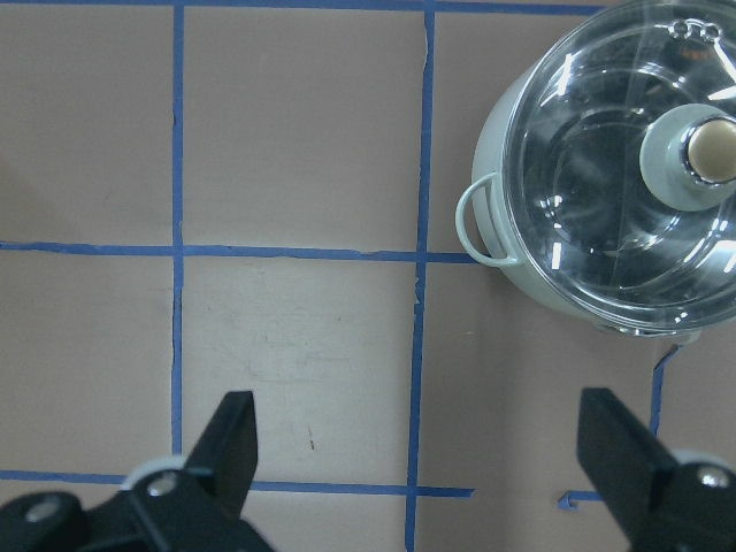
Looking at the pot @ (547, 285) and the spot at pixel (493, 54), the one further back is the spot at pixel (493, 54).
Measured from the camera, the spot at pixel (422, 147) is 52cm away.
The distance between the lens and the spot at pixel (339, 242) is 53cm.
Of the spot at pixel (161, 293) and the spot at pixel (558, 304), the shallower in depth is the spot at pixel (558, 304).
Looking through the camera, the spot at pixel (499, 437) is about 54cm away.
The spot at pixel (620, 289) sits 45cm from the camera.
